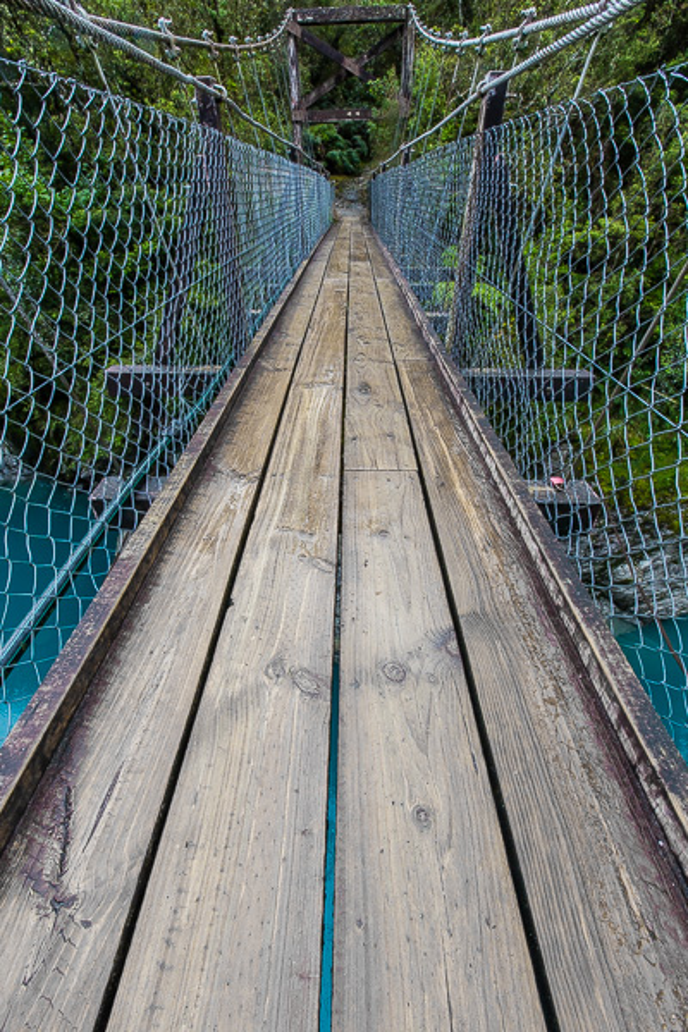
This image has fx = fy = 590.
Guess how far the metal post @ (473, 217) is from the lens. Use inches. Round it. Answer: 94 in or so.
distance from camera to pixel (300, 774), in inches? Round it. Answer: Somewhere near 40 in.
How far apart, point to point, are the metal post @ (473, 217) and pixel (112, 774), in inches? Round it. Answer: That's roughly 92 in.
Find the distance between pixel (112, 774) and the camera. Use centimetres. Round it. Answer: It's about 102 cm away.
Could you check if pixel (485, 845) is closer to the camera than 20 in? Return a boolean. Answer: false
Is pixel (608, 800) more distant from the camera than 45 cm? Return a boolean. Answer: true
